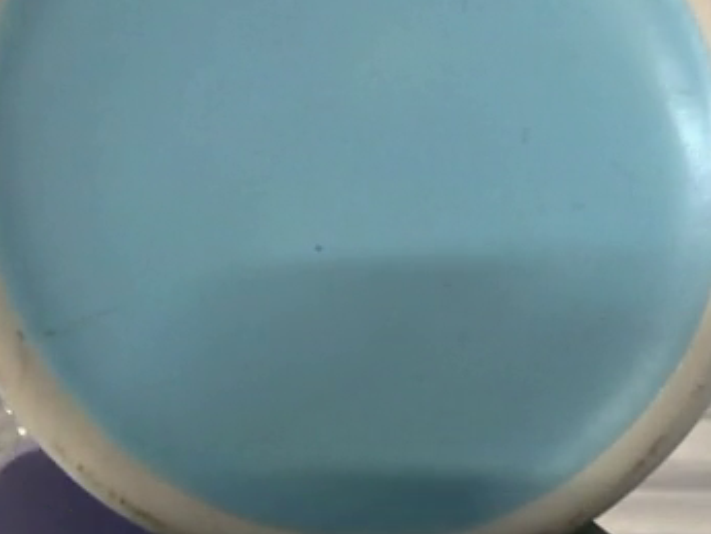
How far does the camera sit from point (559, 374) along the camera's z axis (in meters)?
0.070

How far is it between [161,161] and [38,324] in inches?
0.72

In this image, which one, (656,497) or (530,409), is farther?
(656,497)

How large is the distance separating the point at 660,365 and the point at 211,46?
0.160 feet

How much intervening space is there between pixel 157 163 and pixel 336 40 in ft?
0.064

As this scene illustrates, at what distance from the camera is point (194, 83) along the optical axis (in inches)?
2.94

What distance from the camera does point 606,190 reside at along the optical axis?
0.070 m

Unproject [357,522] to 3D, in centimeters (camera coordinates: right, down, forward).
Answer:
(0.0, 2.3, 7.3)

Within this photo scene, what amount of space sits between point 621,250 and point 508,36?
21 mm

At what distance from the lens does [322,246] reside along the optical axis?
7.3 cm

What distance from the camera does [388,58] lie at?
72 millimetres

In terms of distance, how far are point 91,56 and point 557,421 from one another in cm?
5.3

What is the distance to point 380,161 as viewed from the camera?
0.238ft

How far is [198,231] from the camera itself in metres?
0.074

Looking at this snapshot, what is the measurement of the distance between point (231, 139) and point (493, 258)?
0.084 ft

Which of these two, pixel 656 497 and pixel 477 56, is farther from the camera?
pixel 656 497

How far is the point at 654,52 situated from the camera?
69 millimetres

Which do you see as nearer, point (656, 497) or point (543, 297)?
point (543, 297)

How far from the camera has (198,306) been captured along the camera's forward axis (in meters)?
0.074

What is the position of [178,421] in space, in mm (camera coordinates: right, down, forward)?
(-16, 14, 74)

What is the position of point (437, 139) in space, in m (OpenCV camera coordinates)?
(0.007, -0.011, 0.072)
